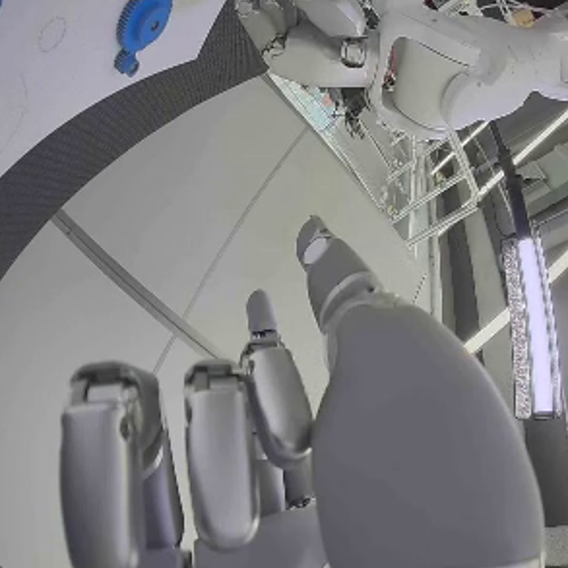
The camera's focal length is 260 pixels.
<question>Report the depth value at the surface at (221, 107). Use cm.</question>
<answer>About 106.3 cm</answer>
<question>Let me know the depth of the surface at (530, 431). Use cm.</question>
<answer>About 134.2 cm</answer>
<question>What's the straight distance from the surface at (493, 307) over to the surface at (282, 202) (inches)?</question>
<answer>About 87.6 in</answer>
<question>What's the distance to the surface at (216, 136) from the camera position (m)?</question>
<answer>About 1.048 m</answer>
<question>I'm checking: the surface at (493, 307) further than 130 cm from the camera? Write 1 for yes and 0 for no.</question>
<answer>1</answer>
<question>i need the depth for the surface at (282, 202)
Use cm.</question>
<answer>About 117.5 cm</answer>
